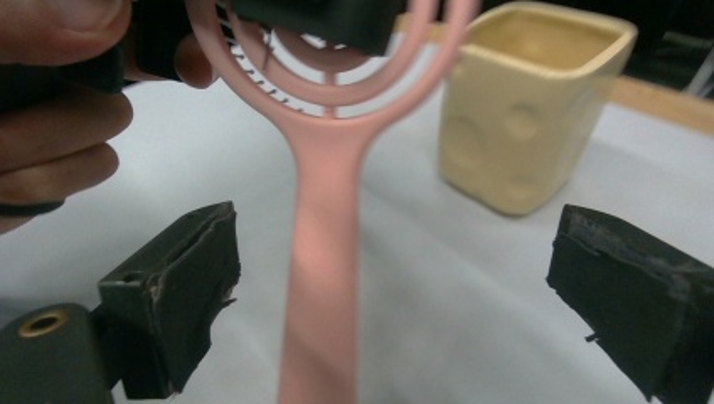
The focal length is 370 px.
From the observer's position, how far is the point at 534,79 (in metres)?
0.18

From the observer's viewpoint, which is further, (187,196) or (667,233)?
(187,196)

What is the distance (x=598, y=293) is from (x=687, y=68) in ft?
6.50

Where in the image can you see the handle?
(325, 278)

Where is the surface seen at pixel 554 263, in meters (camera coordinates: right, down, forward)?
(0.049, 0.015, 0.090)

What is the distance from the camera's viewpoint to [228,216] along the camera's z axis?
8.6 centimetres

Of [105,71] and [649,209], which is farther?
[649,209]

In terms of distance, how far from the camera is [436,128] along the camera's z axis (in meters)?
0.34

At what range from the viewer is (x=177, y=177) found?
322 mm

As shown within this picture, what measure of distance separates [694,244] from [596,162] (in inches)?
3.43

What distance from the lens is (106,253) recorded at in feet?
0.88

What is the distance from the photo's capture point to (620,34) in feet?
0.68

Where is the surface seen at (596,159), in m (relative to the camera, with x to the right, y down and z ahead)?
(0.195, -0.034, 0.295)

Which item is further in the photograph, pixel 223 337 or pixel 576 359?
pixel 223 337

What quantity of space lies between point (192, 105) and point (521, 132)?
0.35m

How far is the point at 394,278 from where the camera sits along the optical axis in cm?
23.4

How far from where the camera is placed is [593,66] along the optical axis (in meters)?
0.18

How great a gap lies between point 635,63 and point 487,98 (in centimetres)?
181.0
